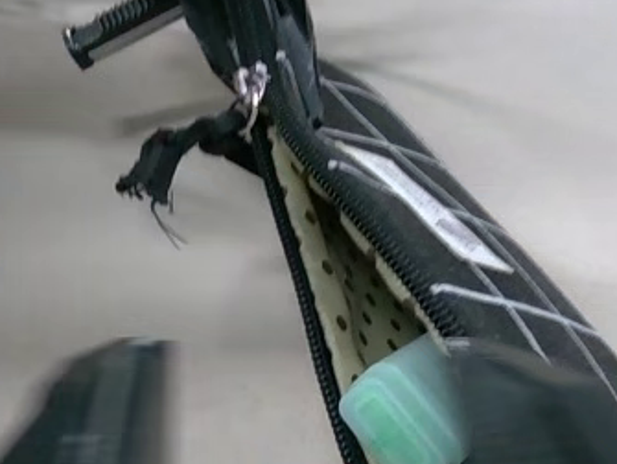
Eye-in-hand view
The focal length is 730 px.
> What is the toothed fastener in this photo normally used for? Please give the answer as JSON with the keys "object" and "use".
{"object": "zipper", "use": "opening and closing a bag, pouch or garment"}
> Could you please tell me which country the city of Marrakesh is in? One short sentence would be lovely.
Marrakesh is in Morocco.
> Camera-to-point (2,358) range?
0.235 m
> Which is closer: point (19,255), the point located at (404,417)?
the point located at (404,417)
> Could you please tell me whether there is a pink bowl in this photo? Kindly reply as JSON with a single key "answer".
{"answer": "no"}
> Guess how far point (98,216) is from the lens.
0.275 m
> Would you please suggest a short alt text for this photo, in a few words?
Open black pouch with dotted lining
